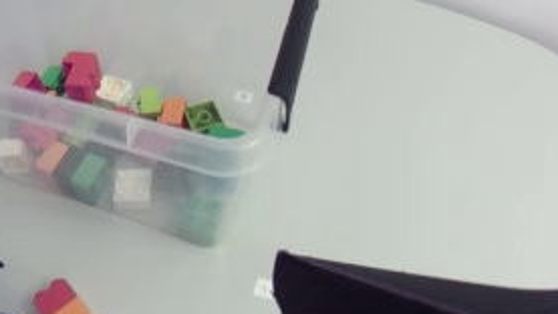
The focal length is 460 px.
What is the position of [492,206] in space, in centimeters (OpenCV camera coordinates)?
(22.5, 5.0, 43.6)

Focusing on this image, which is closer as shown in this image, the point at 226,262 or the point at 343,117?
the point at 226,262

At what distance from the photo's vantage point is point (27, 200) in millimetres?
377

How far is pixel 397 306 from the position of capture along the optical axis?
0.066 meters

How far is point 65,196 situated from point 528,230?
1.515ft

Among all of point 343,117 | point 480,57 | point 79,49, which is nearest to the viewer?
point 79,49

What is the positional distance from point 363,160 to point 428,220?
0.087 m

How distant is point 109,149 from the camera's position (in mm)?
271

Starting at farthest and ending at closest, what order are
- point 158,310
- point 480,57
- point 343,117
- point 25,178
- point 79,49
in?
1. point 480,57
2. point 343,117
3. point 79,49
4. point 25,178
5. point 158,310

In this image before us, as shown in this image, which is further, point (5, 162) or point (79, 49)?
point (79, 49)

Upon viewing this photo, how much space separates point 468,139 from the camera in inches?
18.92

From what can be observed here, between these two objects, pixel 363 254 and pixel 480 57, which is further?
pixel 480 57

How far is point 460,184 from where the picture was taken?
44.7cm

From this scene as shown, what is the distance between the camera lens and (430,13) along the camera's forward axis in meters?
0.606

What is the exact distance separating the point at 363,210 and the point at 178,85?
21.3 centimetres

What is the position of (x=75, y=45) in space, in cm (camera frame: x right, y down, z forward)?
(-20.0, -11.4, 41.8)

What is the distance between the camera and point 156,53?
40.9cm

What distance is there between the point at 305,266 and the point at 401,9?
583 millimetres

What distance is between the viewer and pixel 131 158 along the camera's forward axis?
0.896 ft

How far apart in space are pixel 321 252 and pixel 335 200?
5.4cm

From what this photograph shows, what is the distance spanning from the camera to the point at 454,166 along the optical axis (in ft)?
1.503

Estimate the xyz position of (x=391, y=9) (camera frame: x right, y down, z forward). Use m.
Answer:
(0.165, -0.197, 0.599)
